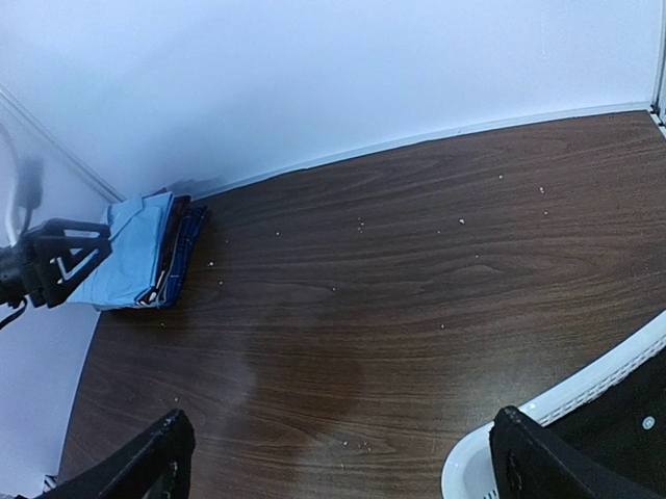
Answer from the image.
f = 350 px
- the surface at (x=62, y=210) distance from viewpoint: 0.673 m
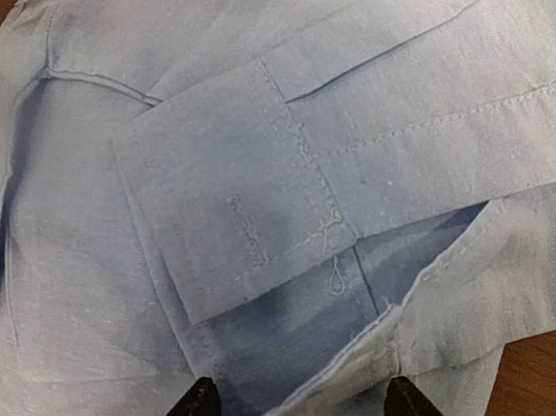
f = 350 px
- the surface at (x=341, y=147) distance from viewpoint: 0.104 m
